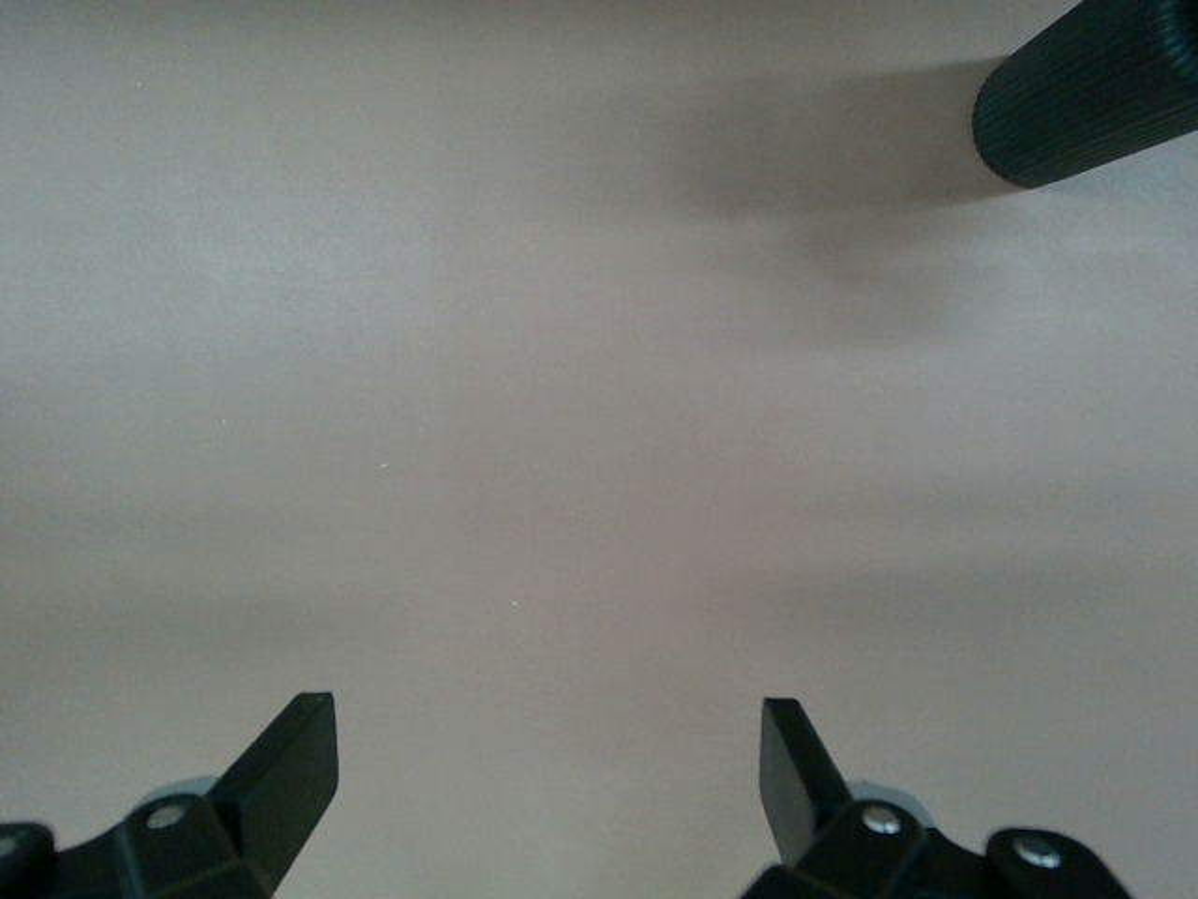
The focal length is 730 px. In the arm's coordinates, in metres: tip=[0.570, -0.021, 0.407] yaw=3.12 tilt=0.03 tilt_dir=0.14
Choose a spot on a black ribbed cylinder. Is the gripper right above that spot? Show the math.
Black ribbed cylinder: pixel (1099, 88)
Where the gripper would land: (600, 465)
Offset right in the picture ≈ 0.276 m
Offset up in the picture ≈ 0.223 m
Picture right, in the arm's axes = (cos(yaw), sin(yaw)) = (cos(3.12), sin(3.12)) = (-1.000, 0.022)
Picture up, in the arm's axes = (-sin(yaw), cos(yaw)) = (-0.022, -1.000)
Move = offset right × picture right + offset up × picture up = 0.276 × (-1.000, 0.022) + 0.223 × (-0.022, -1.000) = (-0.281, -0.217) m
Goal = tip + move = (0.570, -0.021) + (-0.281, -0.217) = (0.289, -0.238) m
Length of the move = √((-0.281)² + (-0.217)²) = 0.355 m
Lined up (within 0.02 m)? 0.355 ≥ 0.02, so no
